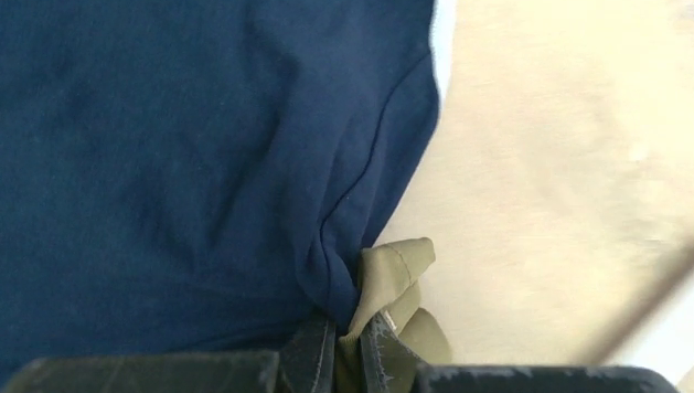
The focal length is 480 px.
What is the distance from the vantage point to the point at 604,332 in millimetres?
239

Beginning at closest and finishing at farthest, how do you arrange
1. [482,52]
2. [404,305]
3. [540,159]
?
[404,305], [482,52], [540,159]

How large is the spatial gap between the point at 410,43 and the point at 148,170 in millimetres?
90

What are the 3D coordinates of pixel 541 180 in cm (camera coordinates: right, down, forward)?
(8.4, -0.7, 20.4)

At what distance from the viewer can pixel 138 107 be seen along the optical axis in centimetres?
13.7

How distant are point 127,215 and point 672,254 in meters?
0.26

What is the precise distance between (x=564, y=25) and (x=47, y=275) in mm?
206

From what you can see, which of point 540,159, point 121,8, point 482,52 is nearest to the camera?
point 121,8

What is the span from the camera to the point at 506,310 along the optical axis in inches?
8.30

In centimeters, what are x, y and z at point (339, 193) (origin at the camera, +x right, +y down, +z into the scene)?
(-0.2, -0.1, 14.5)

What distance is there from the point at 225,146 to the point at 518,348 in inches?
6.30

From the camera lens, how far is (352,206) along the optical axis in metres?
0.14

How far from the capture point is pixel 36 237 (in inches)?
5.23

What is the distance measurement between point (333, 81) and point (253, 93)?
2.4cm

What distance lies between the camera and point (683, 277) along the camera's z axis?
25.6cm

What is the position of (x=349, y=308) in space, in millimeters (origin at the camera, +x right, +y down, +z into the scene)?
(1, 28, 123)

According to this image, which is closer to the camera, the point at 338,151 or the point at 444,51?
the point at 338,151

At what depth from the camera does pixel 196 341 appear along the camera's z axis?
0.494ft

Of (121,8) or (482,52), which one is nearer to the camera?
(121,8)

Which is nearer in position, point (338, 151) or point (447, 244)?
point (338, 151)

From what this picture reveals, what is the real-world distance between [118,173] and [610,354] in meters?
0.24

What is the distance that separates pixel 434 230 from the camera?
188 millimetres

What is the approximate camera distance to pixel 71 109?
132 millimetres
